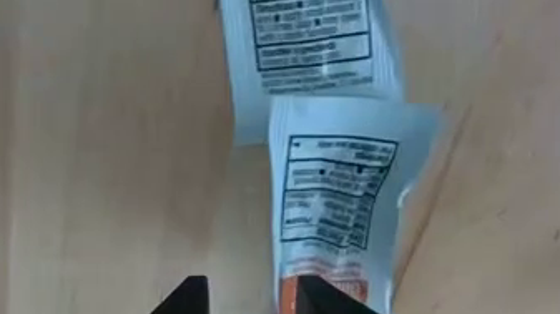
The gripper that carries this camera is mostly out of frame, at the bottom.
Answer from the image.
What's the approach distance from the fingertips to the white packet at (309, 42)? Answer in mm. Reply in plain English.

Looking down the gripper's axis, the fingertips are behind the white packet at (309, 42) by 9 mm.

